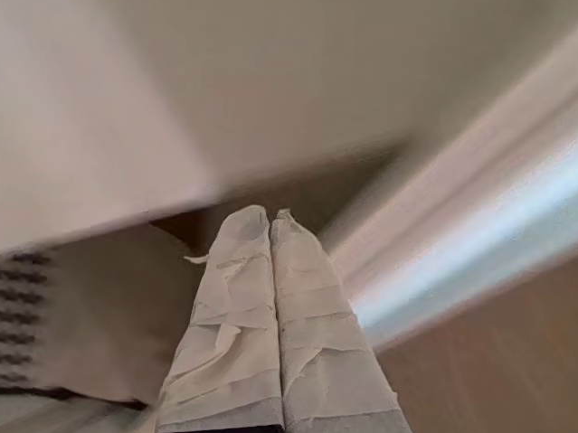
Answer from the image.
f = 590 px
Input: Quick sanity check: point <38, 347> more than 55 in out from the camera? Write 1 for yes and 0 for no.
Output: 0
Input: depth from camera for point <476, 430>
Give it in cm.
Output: Maybe 103.0 cm.
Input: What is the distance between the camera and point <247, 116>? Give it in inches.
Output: It's about 14.2 in away.
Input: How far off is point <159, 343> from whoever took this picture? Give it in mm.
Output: 654 mm.
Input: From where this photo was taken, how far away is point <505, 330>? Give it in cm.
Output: The camera is 118.8 cm from point <505, 330>.
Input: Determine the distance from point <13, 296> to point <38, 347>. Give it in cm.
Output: About 6.1 cm apart.
